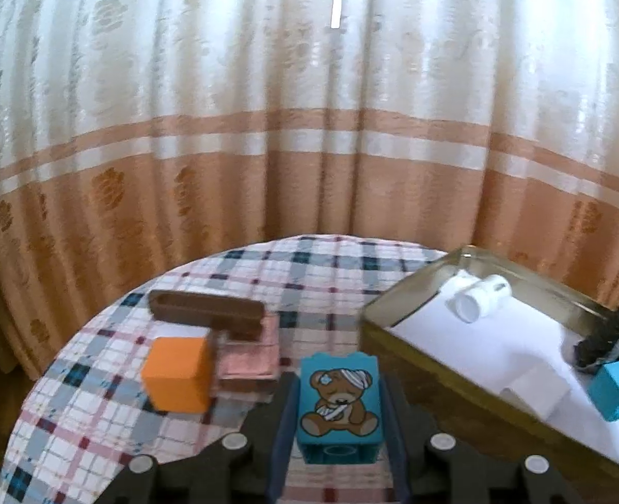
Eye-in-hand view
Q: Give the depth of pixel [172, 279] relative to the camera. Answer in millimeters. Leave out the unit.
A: 325
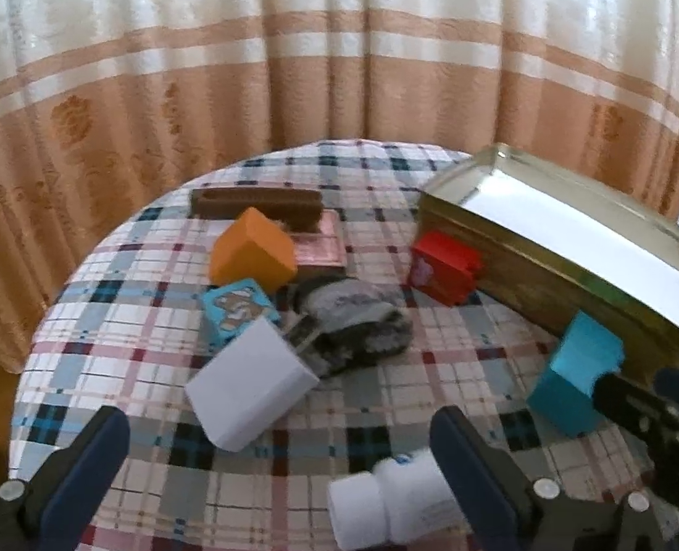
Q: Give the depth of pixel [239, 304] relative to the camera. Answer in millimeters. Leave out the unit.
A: 191
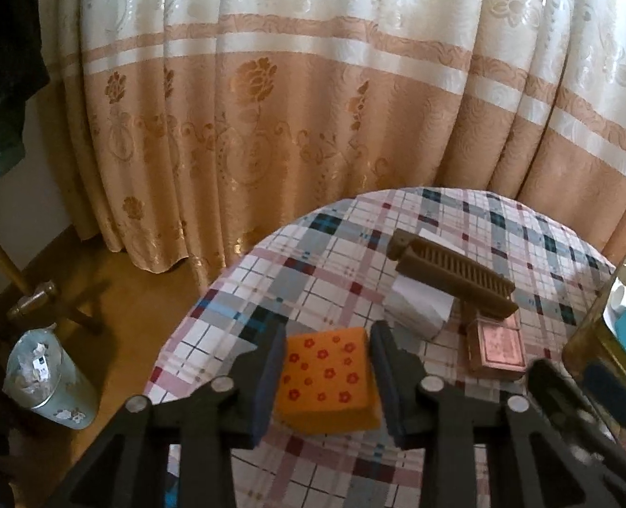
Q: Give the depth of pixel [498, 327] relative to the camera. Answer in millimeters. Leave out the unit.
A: 163
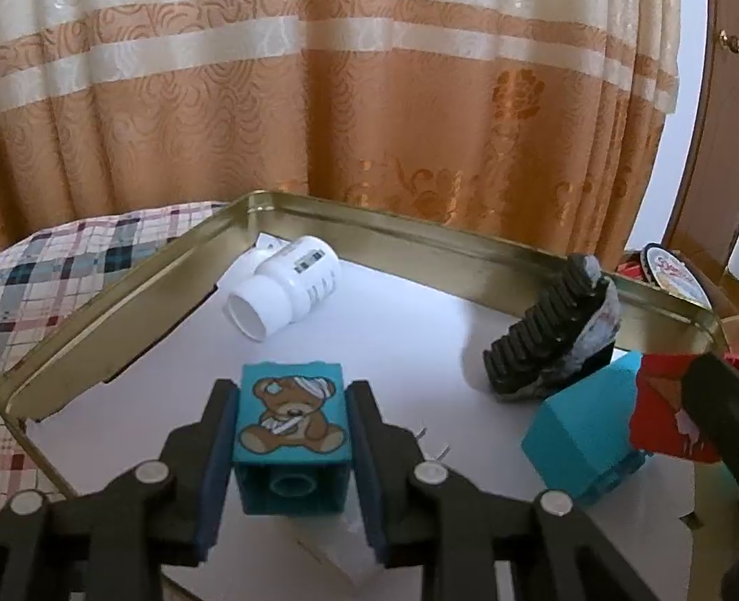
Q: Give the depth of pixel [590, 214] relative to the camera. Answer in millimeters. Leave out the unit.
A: 570
